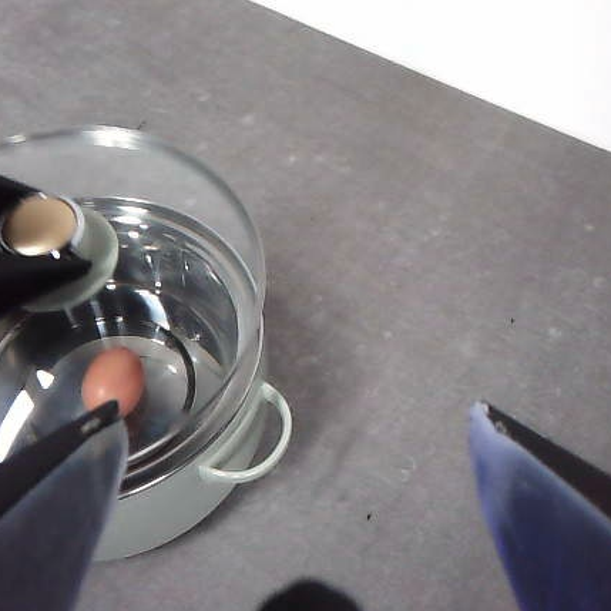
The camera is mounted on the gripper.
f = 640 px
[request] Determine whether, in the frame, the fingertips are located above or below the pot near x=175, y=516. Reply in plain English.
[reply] The fingertips appear above the pot near x=175, y=516 in the frame.
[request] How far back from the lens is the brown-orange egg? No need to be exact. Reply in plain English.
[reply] Around 46 centimetres.
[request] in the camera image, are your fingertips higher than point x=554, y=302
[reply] No.
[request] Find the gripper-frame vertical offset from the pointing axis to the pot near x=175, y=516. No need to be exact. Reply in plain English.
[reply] 22 centimetres down in the tool frame.
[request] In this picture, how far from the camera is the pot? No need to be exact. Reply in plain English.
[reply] Roughly 43 centimetres from the viewpoint.
